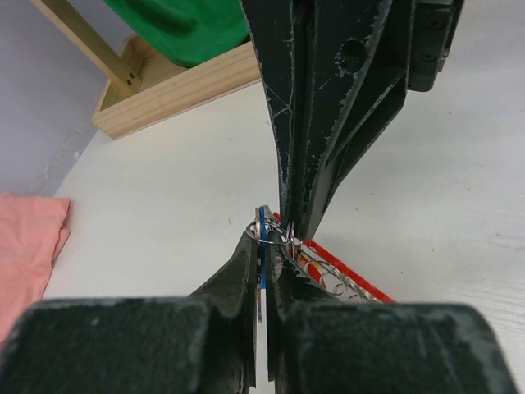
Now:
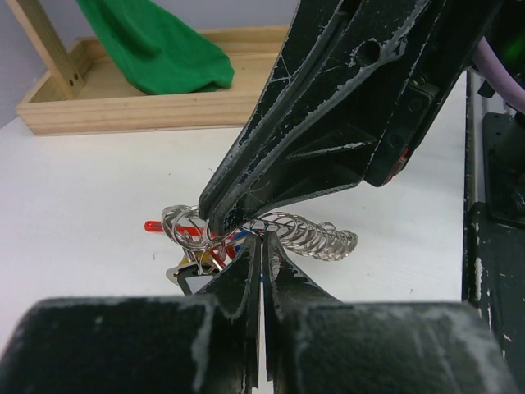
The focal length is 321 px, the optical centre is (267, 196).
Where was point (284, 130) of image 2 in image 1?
moved
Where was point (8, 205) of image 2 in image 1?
[107, 204]
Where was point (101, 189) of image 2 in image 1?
[173, 170]
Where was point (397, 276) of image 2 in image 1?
[510, 182]
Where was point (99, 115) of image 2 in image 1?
[156, 103]
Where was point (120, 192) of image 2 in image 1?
[190, 168]
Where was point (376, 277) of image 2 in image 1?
[480, 189]
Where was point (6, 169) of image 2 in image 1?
[100, 174]
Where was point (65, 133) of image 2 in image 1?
[135, 130]
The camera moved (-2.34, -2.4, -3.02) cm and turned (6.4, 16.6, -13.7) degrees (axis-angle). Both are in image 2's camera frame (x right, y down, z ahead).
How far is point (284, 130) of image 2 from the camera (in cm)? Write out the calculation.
Match in image 1: it moved, so can't triangulate
Depth ≈ 11.1 cm
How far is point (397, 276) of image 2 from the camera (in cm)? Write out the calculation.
Match in image 1: (510, 182)
Lens distortion: small
Without the rotation = (510, 182) rotated by (-6.4, -16.6, 13.7) degrees = (382, 257)
Parallax in y = 257 - 276 = -19 px
Pixels from centre = 257 - 196 = 61 px
Depth = (focal length · move down - pixels from centre · move ahead) / parallax = (321 · (-2.4) - 61 · (-3.02)) / (-19) = (-770.4 - (-184.22)) / (-19) = -586.18 / (-19) = 30.9 cm
